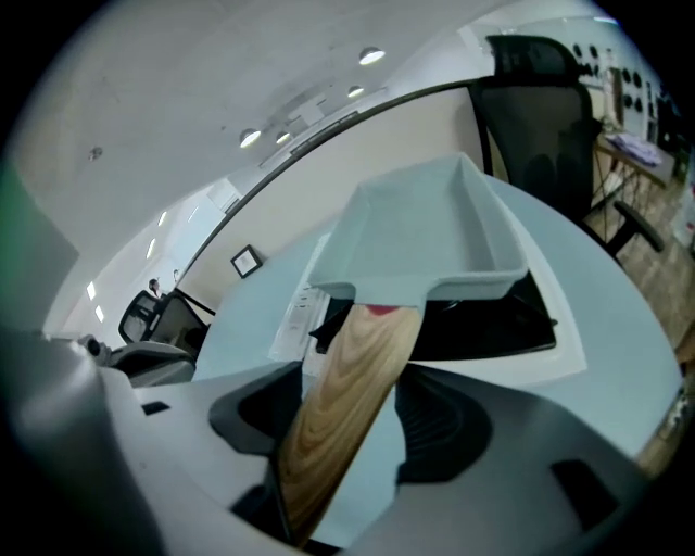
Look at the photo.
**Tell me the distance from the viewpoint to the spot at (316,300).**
Estimated at 9 inches.

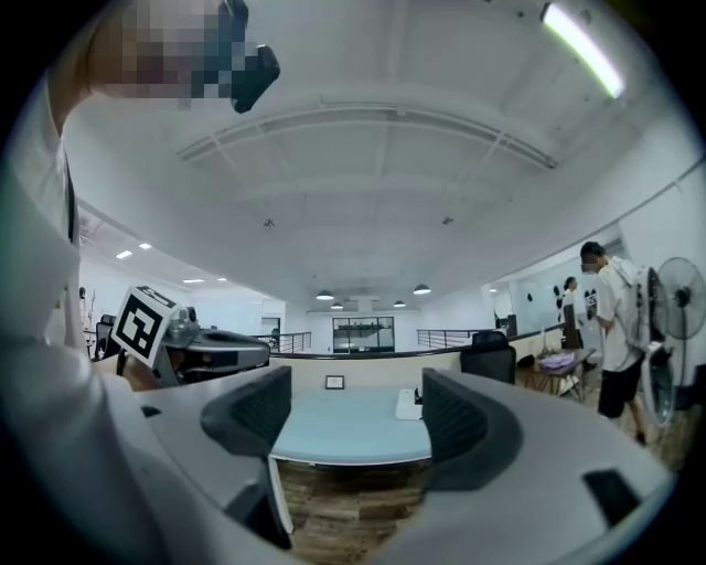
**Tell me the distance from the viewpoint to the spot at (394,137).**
Estimated at 71 inches.

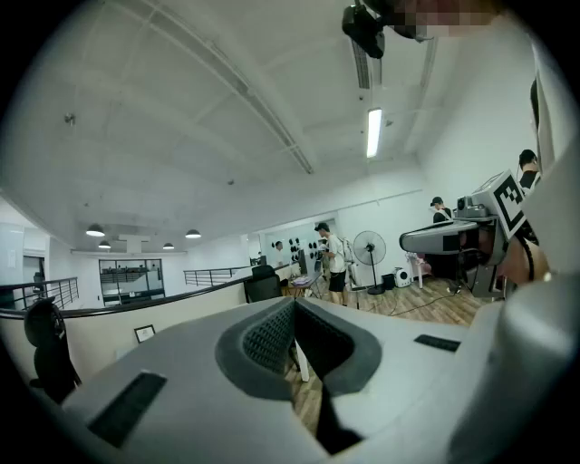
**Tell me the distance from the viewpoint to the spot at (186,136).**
Estimated at 75 inches.

